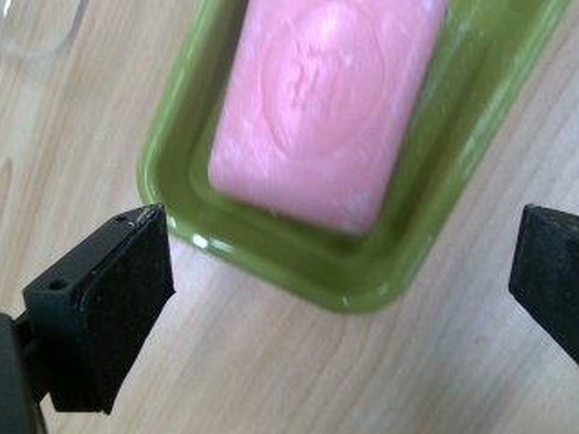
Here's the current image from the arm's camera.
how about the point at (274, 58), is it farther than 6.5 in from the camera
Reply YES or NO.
NO

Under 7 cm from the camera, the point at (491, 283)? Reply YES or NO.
NO

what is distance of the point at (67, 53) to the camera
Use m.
0.152 m

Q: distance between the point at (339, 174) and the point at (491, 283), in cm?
8.7 cm

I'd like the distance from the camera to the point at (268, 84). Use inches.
4.0 in

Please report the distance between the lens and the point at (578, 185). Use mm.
137 mm

